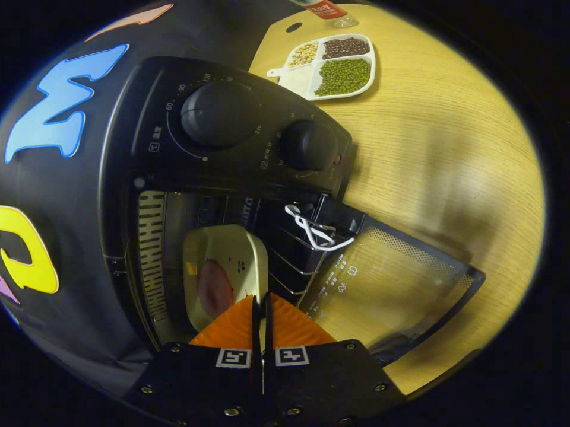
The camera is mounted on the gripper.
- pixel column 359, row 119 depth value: 8.2 inches
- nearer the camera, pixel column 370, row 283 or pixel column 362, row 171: pixel column 370, row 283
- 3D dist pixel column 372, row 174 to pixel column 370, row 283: 5.0 inches
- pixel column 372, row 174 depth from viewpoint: 7.5 inches
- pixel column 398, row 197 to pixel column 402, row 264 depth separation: 1.1 inches
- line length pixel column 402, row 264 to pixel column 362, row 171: 4.7 inches
